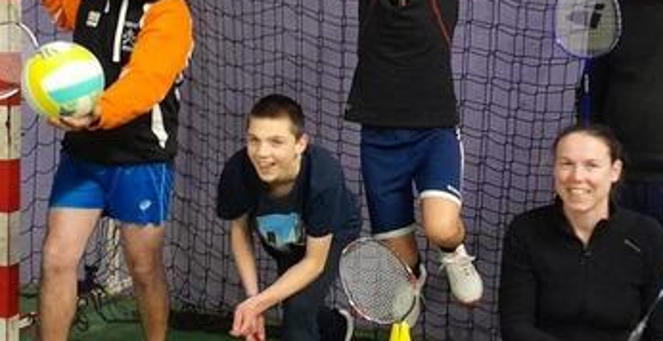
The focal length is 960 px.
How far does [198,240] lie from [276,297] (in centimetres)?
216

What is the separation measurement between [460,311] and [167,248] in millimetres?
1651

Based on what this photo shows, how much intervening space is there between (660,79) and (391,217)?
1.15m

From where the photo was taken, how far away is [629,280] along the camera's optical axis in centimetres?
283

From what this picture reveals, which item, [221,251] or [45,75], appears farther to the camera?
[221,251]

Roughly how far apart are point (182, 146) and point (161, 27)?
1.78 m

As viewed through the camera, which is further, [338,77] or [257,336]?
[338,77]

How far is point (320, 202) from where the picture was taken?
333cm

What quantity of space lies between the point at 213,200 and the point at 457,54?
1.52 meters

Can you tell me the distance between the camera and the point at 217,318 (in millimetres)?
5045

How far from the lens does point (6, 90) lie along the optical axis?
3995 mm

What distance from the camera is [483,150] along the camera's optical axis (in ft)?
15.9

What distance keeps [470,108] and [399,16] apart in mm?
1344

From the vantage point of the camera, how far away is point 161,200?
368 centimetres

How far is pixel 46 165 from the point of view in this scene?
5.51m

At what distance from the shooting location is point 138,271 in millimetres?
3757

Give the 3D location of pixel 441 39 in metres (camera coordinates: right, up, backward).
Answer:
(0.41, 0.49, -3.62)

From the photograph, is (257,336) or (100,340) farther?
(100,340)

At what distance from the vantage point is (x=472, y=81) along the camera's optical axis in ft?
15.8

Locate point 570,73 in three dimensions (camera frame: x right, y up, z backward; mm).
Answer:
(1148, 467, -4671)

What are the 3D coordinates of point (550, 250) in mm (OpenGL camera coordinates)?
(650, -236, -2872)
